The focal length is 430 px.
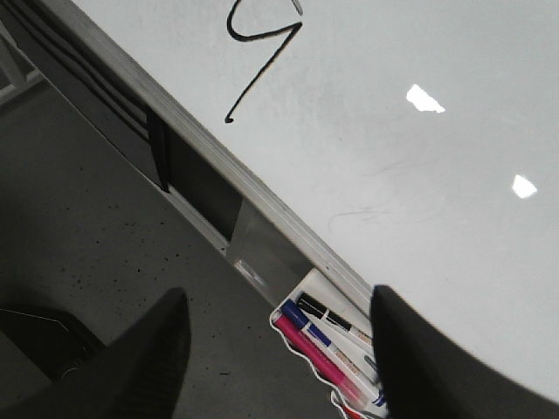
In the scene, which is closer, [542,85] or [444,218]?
[542,85]

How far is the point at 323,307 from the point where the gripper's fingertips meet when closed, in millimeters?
363

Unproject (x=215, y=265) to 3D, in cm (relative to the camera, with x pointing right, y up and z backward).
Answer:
(-18.2, -17.6, -114.7)

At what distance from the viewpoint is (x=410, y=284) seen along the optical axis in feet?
1.016

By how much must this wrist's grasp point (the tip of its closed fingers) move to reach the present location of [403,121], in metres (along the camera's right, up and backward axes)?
(0.078, 0.084, -0.165)

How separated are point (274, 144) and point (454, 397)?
26.9 cm

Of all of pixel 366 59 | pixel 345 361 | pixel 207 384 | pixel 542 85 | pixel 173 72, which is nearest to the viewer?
pixel 542 85

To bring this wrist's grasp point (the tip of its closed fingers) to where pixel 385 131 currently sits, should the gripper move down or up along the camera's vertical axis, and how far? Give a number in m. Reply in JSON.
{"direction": "up", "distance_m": 0.078}

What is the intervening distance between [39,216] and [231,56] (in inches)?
39.32

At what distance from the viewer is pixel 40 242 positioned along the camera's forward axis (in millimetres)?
1089

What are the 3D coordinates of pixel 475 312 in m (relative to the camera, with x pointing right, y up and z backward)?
(0.132, -0.077, -0.296)

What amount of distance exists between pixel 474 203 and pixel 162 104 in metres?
0.248

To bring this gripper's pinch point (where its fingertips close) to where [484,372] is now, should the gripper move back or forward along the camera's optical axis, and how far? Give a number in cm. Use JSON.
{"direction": "back", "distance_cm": 4.2}

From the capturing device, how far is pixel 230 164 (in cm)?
34.2

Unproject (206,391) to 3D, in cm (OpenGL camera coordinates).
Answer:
(-18.5, -46.3, -104.4)

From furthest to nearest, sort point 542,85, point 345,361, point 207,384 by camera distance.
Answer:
point 207,384, point 345,361, point 542,85

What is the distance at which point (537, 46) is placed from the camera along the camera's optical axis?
9.52 inches

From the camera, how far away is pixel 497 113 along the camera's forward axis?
25.9cm

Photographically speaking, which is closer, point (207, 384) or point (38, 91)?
point (207, 384)

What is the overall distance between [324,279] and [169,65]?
271 mm

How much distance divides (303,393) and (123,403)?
1116 mm

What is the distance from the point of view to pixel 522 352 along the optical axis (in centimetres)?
29.1

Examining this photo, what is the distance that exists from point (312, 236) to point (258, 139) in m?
0.086

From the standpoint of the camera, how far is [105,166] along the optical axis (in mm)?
1187

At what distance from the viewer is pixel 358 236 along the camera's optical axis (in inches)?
12.45

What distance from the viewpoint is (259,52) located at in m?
0.309

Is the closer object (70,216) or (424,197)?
(424,197)
